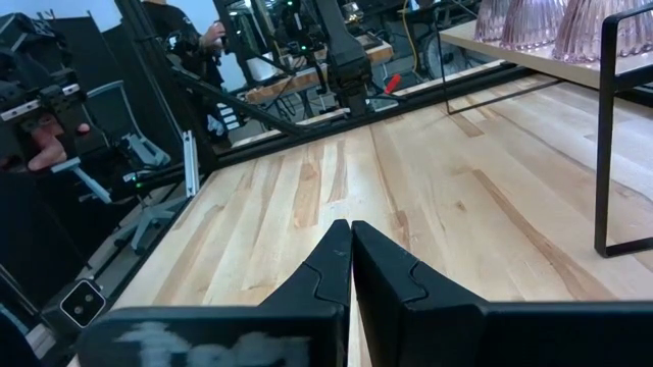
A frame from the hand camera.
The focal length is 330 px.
closer one (pixel (368, 286), pixel (76, 328)): pixel (368, 286)
range pixel (561, 37) to pixel (479, 174) (inches): 7.7
pixel (479, 174) depth (from camera) (inches): 16.4
